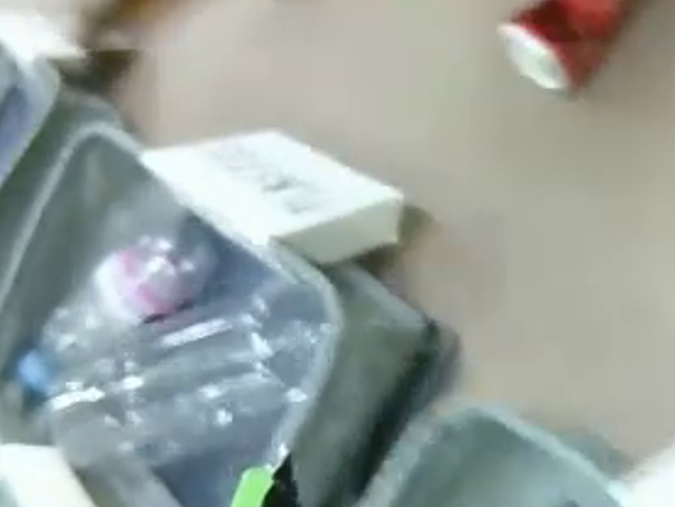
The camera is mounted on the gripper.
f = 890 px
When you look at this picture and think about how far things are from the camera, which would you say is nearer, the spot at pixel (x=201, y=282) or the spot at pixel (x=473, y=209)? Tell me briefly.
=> The spot at pixel (x=473, y=209) is nearer.
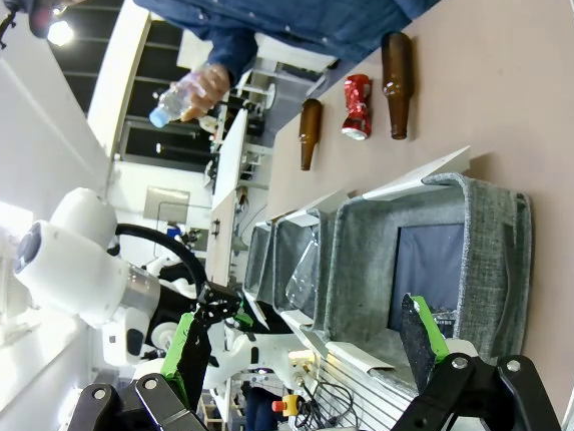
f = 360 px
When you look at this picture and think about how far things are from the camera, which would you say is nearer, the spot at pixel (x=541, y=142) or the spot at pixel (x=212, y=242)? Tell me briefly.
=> The spot at pixel (x=541, y=142) is nearer.
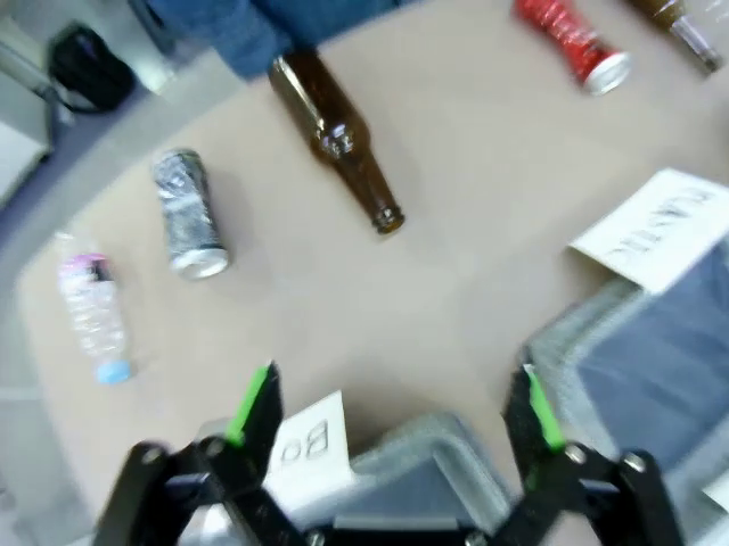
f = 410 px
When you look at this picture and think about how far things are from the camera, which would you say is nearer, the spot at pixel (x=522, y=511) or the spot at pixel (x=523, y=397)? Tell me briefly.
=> The spot at pixel (x=522, y=511) is nearer.
